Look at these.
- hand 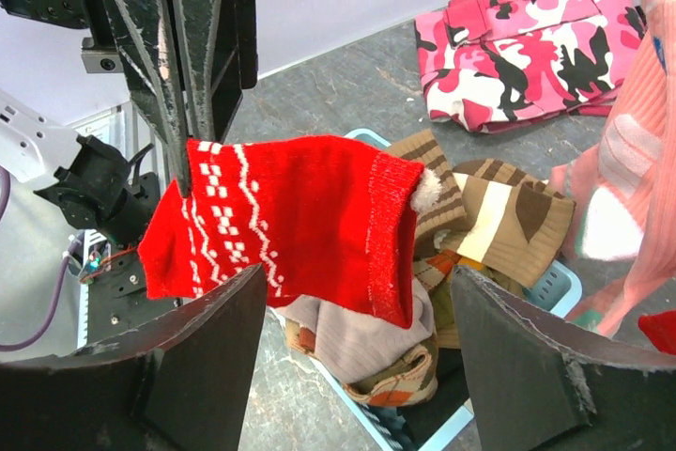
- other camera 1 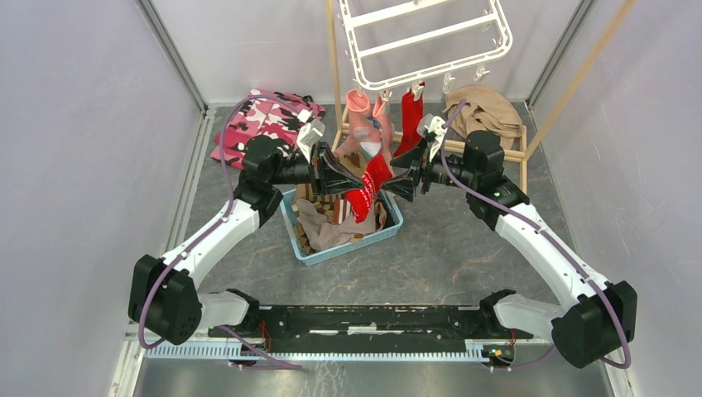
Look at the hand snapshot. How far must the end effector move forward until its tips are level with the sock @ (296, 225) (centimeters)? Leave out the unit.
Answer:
1.7
